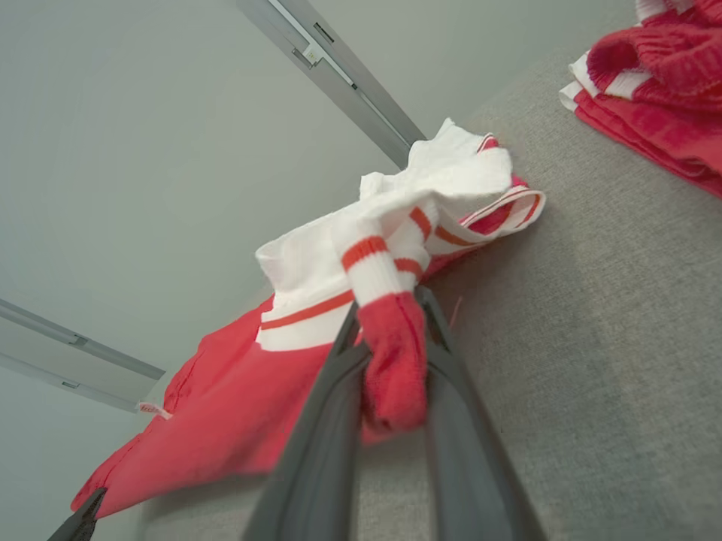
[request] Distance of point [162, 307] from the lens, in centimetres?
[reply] 76.6 centimetres
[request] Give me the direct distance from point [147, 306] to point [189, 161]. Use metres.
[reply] 0.343 metres
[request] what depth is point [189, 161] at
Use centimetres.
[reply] 58.8 centimetres
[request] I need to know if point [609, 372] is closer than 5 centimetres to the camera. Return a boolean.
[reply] false
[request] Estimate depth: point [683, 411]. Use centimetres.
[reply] 10.0 centimetres
